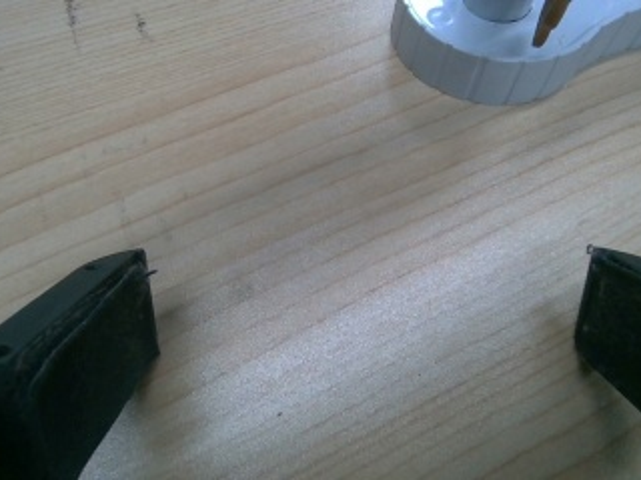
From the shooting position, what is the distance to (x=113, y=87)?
0.422 feet

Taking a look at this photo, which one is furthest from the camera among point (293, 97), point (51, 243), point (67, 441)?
point (293, 97)

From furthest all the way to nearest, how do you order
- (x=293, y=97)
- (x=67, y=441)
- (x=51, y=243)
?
1. (x=293, y=97)
2. (x=51, y=243)
3. (x=67, y=441)

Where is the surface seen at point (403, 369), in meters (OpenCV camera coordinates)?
(0.018, 0.027, 0.092)

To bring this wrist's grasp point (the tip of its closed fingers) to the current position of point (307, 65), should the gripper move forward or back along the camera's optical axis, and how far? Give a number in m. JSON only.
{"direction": "forward", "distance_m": 0.019}

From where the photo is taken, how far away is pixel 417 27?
0.397 ft

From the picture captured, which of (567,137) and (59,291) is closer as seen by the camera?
(59,291)

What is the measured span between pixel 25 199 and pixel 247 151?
58mm

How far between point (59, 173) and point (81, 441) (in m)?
0.08

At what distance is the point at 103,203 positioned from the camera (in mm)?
111

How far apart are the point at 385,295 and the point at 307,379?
0.03 metres

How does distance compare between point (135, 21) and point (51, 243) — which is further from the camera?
point (135, 21)

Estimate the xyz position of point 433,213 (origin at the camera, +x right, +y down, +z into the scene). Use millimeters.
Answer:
(28, -7, 109)

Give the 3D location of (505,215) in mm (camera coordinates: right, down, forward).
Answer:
(46, -6, 109)

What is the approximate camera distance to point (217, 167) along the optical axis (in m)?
0.12

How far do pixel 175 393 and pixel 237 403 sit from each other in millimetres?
13

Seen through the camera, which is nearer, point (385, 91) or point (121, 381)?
point (121, 381)

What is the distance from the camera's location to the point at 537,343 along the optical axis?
0.10 m

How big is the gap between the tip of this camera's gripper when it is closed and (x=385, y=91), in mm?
54

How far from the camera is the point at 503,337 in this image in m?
0.10

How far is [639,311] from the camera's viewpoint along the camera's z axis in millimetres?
69

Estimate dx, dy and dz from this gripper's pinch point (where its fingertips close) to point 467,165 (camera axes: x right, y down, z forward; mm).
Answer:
(30, -28, 2)

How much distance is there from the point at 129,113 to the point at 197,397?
83mm

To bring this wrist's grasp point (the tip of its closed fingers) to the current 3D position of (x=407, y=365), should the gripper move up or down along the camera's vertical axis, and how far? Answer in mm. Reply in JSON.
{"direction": "down", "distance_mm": 19}

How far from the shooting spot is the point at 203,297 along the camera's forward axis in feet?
0.33

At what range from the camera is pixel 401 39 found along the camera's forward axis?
130 mm

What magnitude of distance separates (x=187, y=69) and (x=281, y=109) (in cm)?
3.4
